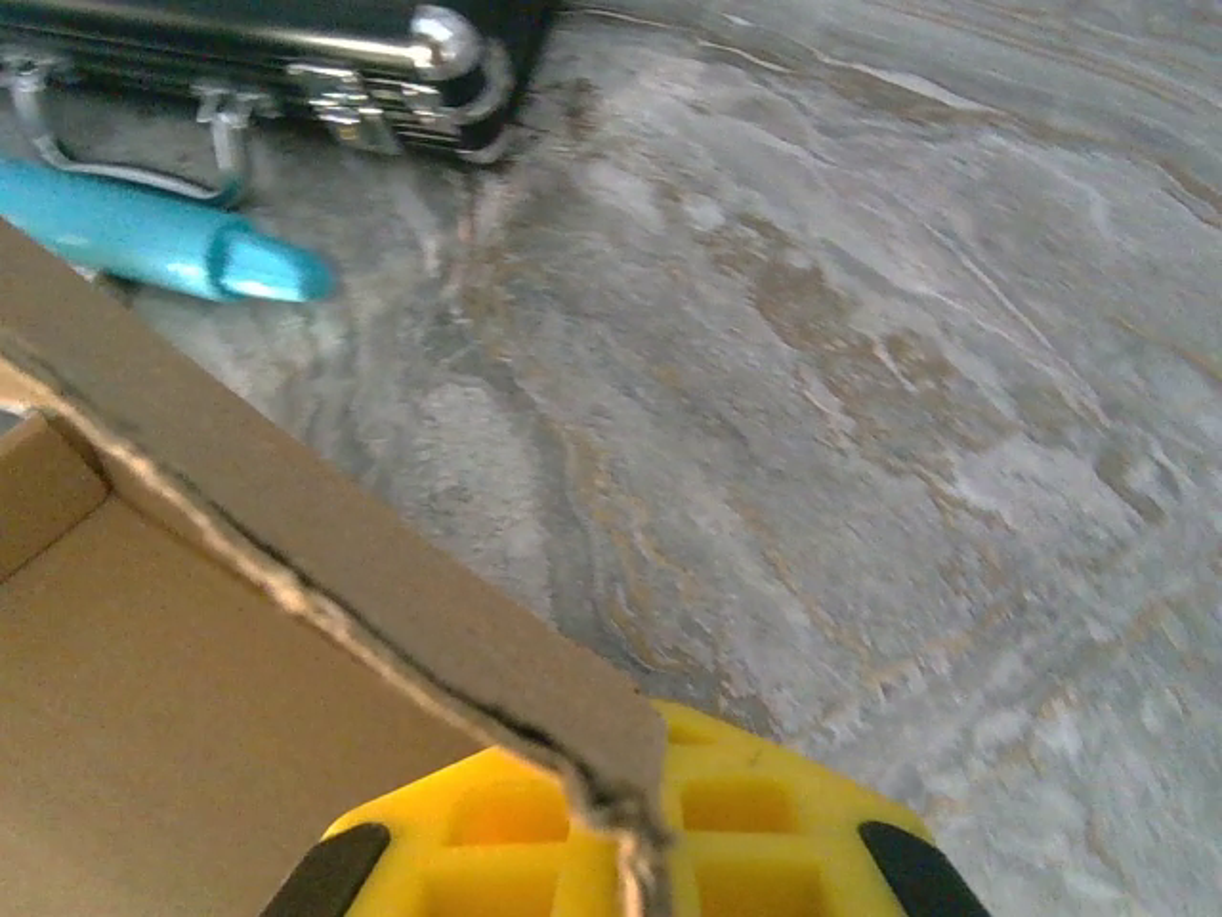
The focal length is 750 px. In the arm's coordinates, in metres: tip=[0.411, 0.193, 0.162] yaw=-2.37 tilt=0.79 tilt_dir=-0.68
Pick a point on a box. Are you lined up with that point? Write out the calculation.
Box: at (239, 654)
Going straight down, the gripper lands at: (678, 731)
Error right in the image ≈ -0.133 m
Error up in the image ≈ 0.024 m
Image right, in the arm's axes = (cos(yaw), sin(yaw)) = (cos(-2.37), sin(-2.37)) = (-0.717, -0.697)
Image up, in the arm's axes = (-sin(yaw), cos(yaw)) = (0.697, -0.717)
Move = error right × image right + error up × image up = -0.133 × (-0.717, -0.697) + 0.024 × (0.697, -0.717) = (0.112, 0.075) m
Goal = tip + move = (0.411, 0.193) + (0.112, 0.075) = (0.523, 0.268) m
Length of the move = √(0.112² + 0.075²) = 0.135 m
Lined up (within 0.02 m)? 0.135 ≥ 0.02, so no
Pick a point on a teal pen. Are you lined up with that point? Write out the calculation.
Teal pen: at (111, 228)
Going straight down, the gripper lands at: (678, 731)
Error right in the image ≈ -0.197 m
Error up in the image ≈ 0.175 m
Image right, in the arm's axes = (cos(yaw), sin(yaw)) = (cos(-2.37), sin(-2.37)) = (-0.717, -0.697)
Image up, in the arm's axes = (-sin(yaw), cos(yaw)) = (0.697, -0.717)
Move = error right × image right + error up × image up = -0.197 × (-0.717, -0.697) + 0.175 × (0.697, -0.717) = (0.263, 0.012) m
Goal = tip + move = (0.411, 0.193) + (0.263, 0.012) = (0.674, 0.205) m
Length of the move = √(0.263² + 0.012²) = 0.263 m
Lined up (within 0.02 m)? 0.263 ≥ 0.02, so no
